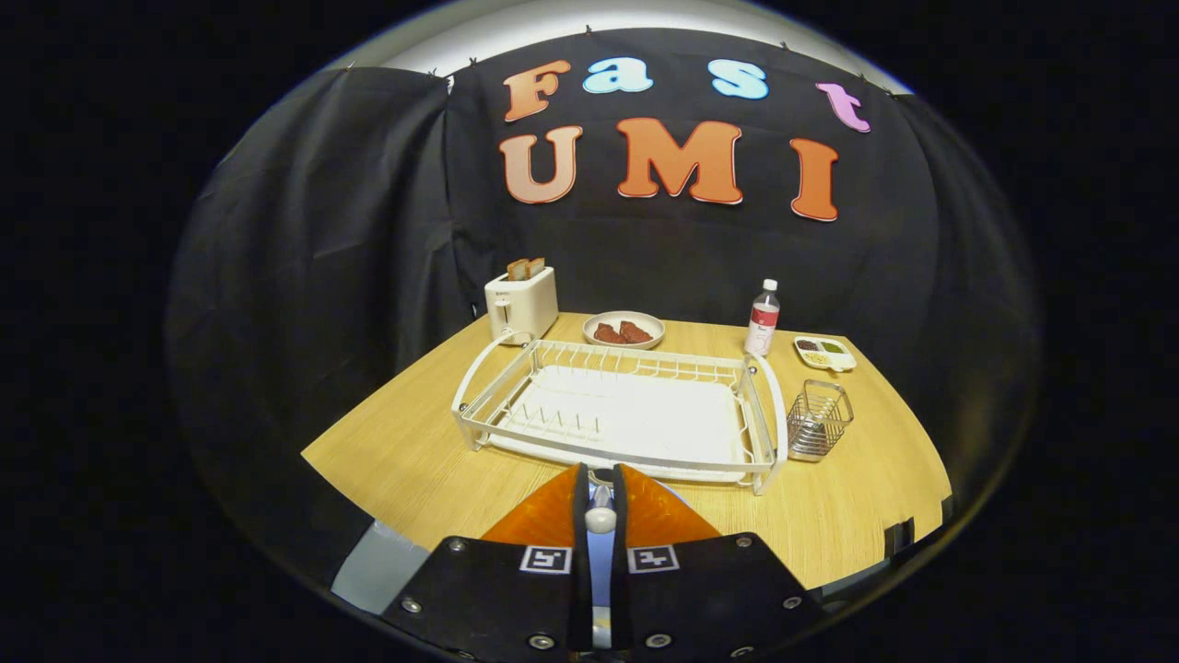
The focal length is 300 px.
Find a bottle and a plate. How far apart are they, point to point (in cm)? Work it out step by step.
Bottle: at (763, 319), depth ≈ 55.8 cm
Plate: at (645, 320), depth ≈ 77.5 cm
Offset in the image plane ≈ 22.0 cm
Depth offset = 77.5 - 55.8 = 21.7 cm
Total distance = √(offset in the image plane² + depth offset²) = √(22.0² + 21.7²) = 30.9 cm
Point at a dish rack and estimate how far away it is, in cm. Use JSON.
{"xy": [600, 406], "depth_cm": 46.4}
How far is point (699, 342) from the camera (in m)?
0.70
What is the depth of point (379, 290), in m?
0.70
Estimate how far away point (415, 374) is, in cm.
53.9
